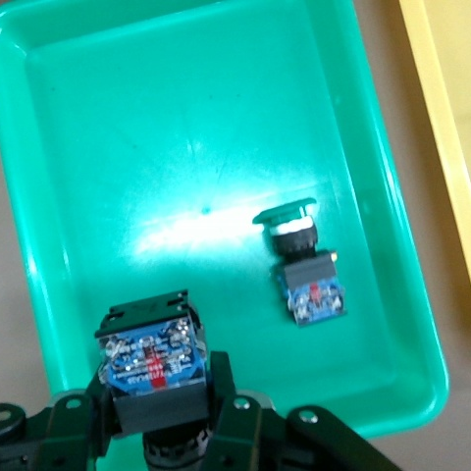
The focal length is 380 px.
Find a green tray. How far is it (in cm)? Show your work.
Location: (157, 122)
Edges: (23, 255), (395, 177)
Apparent size = √((395 − 23)² + (255 − 177)²) = 380 px
Real size ≈ 25.0 cm
Depth = focal length × real size / apparent size = 380 × 25.0 / 380 = 25.0 cm
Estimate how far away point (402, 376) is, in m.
0.258
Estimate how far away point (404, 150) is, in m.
0.268
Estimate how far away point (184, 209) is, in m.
0.274
